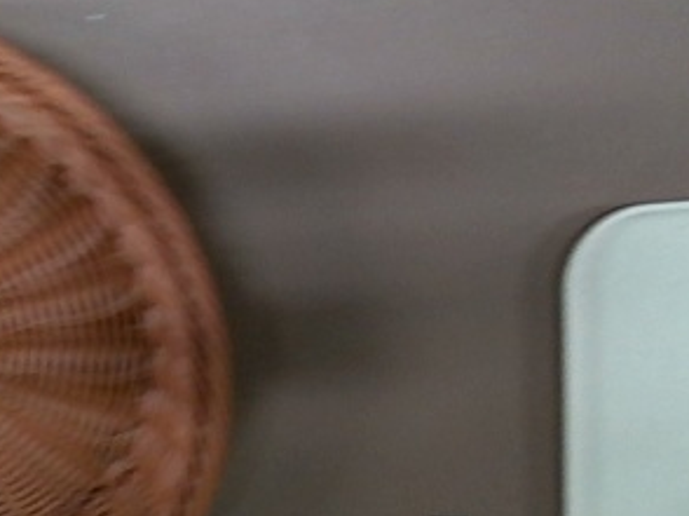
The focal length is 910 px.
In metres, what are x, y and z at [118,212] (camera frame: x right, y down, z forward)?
(-0.081, -0.016, 0.319)

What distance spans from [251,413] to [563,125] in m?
0.184

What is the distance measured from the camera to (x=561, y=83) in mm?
381

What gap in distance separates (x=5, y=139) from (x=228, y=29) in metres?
0.102

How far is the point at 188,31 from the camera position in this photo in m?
0.365

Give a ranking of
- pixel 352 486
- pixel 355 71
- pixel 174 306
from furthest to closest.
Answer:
1. pixel 352 486
2. pixel 355 71
3. pixel 174 306

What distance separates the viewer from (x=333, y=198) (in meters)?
0.388

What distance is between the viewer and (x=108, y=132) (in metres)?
0.316

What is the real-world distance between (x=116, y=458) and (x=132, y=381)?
3.7 cm

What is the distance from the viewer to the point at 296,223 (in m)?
0.390

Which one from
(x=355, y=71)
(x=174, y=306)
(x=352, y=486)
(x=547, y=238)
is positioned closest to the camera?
(x=174, y=306)

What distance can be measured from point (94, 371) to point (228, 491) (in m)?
0.087

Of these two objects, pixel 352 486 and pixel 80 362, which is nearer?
pixel 80 362

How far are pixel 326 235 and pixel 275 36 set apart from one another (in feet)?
0.284

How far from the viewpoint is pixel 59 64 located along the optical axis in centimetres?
36.5

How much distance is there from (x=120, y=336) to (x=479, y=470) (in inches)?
6.85

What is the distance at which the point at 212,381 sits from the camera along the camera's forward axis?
34.6 cm

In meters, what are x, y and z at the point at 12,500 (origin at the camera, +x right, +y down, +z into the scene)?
(-0.152, 0.112, 0.404)

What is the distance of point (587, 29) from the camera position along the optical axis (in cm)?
37.6

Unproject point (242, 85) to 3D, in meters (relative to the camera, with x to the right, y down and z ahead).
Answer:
(-0.043, -0.071, 0.373)

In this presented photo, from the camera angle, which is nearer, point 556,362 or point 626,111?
point 626,111

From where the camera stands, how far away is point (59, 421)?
1.294ft

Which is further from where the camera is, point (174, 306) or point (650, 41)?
point (650, 41)
